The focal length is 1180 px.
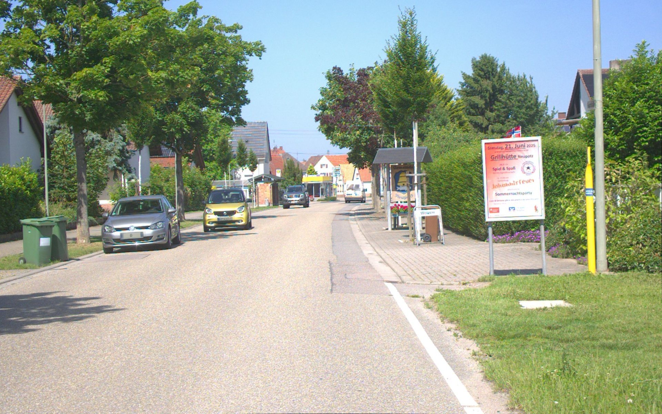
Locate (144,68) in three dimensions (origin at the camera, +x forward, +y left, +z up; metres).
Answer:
(32.15, 5.01, 3.64)

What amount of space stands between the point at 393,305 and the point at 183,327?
349 centimetres

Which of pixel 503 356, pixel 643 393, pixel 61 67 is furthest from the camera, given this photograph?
pixel 61 67

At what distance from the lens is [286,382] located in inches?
367

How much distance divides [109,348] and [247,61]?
44791 mm

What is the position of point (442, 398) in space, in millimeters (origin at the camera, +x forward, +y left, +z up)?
(8652, -832, -1424)

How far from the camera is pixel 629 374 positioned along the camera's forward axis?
9290 millimetres

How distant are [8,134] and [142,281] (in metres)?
36.4

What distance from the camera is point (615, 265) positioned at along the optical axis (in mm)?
18801

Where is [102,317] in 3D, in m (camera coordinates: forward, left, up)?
(14.34, 2.75, -1.38)

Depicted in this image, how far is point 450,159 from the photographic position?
37448 mm

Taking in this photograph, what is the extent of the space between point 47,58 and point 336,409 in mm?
29388

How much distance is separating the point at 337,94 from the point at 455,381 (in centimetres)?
5291

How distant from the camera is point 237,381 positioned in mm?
9301

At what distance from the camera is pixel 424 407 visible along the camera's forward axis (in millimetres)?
8319

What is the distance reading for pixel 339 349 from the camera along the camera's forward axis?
11268 mm

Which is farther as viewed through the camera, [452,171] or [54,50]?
[452,171]

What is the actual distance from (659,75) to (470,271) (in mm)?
12665

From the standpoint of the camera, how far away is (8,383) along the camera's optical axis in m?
9.38

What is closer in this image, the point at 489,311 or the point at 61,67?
the point at 489,311

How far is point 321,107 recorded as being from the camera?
61.3 meters

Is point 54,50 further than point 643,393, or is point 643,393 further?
point 54,50

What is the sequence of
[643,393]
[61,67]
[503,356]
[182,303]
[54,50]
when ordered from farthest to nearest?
1. [61,67]
2. [54,50]
3. [182,303]
4. [503,356]
5. [643,393]
